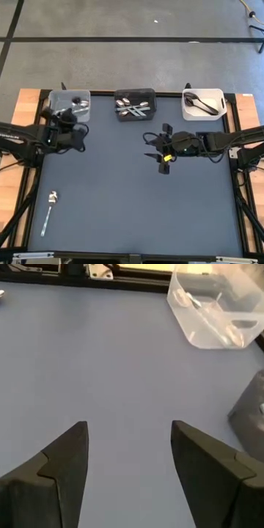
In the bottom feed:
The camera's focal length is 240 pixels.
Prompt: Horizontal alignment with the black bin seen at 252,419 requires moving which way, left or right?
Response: Right, I think.

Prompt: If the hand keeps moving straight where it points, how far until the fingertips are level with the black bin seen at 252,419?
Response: Around 18.1 centimetres forward.

